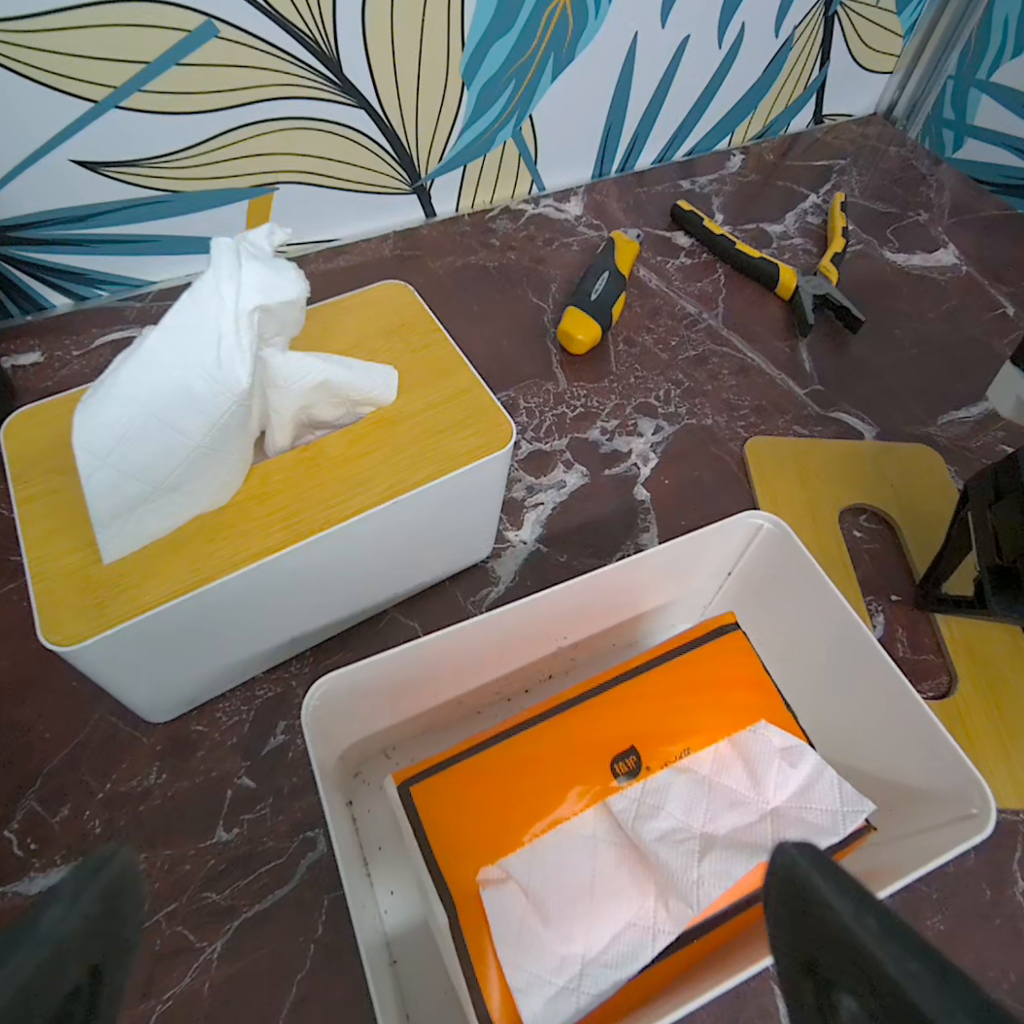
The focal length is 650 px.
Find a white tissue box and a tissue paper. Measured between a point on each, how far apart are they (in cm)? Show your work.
White tissue box: at (358, 517), depth ≈ 27.7 cm
Tissue paper: at (603, 889), depth ≈ 21.4 cm
Gap across the image ≈ 14.4 cm
Depth gap = 27.7 − 21.4 = 6.3 cm
Straight-line distance = √(gap across the image² + depth gap²) = √(14.4² + 6.3²) = 15.7 cm
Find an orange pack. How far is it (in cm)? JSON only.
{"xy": [487, 797], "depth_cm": 23.1}
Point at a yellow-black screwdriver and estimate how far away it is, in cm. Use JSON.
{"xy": [597, 298], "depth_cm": 46.8}
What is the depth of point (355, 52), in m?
0.474
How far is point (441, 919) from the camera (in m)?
0.217
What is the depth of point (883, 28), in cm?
64.0
